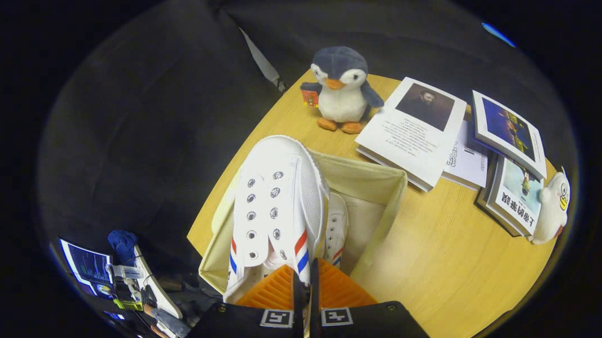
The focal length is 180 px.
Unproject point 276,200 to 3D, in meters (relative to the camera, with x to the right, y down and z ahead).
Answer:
(-0.017, 0.025, 0.126)

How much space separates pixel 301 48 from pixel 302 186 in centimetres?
71.4

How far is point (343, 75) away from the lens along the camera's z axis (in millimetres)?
261

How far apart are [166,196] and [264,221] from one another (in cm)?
87.1

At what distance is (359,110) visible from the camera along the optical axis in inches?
13.72

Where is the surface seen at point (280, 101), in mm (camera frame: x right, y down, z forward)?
(-68, -251, 561)

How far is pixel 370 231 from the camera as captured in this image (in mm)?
301

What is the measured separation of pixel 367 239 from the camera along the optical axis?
297 millimetres

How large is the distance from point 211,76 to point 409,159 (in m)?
0.805

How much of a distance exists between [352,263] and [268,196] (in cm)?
26.2

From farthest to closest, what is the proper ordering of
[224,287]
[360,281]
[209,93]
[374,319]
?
1. [209,93]
2. [360,281]
3. [224,287]
4. [374,319]

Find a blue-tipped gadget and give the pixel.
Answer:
[123,247]

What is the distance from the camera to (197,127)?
716mm

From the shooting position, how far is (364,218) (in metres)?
0.316

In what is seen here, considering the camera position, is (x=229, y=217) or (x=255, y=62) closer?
(x=229, y=217)

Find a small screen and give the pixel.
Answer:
(88, 266)

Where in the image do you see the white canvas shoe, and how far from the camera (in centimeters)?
(278, 203), 12.5 centimeters

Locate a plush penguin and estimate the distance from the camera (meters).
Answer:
[342,87], 0.288 meters

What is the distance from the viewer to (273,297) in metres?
0.076

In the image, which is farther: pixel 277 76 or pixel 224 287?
pixel 277 76

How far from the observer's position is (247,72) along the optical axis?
2.469 ft

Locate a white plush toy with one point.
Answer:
(552, 208)

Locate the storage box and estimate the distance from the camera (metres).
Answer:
[374, 186], 0.244 metres
